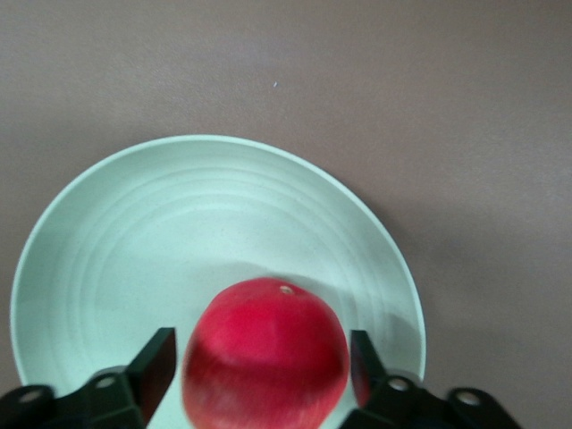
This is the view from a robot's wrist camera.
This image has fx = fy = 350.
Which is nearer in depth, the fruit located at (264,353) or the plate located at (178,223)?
the fruit
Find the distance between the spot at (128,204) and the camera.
It's about 0.197 meters away.
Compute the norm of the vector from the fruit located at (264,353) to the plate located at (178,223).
Around 0.103 meters.
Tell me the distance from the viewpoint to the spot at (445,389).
Approximately 0.212 meters.
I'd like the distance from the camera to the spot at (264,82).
The spot at (264,82) sits about 0.192 meters away.
